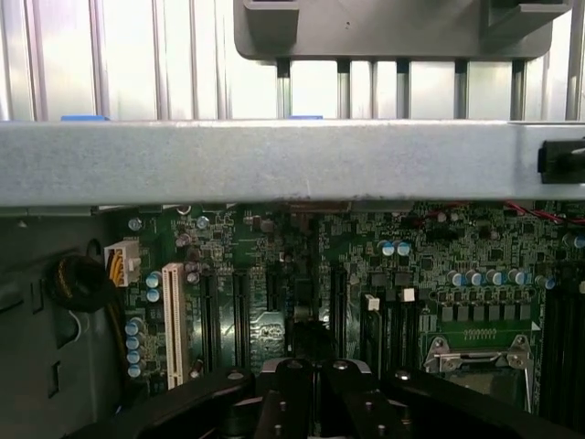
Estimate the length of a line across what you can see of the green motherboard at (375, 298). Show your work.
Real span: about 27.1 cm
Edges: (127, 287), (543, 307)
Span in pixels = sqrt((543 - 127)^2 + (307 - 287)^2) = 416 px
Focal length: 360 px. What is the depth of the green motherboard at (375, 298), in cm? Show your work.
Depth = focal length * real span / span in pixels = 360 * 27.1 / 416 = 23.5 cm
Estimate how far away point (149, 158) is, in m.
0.070
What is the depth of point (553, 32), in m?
0.239
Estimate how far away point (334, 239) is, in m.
0.227
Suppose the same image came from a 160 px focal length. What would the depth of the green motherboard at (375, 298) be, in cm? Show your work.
Depth = focal length * real span / span in pixels = 160 * 27.1 / 416 = 10.4 cm
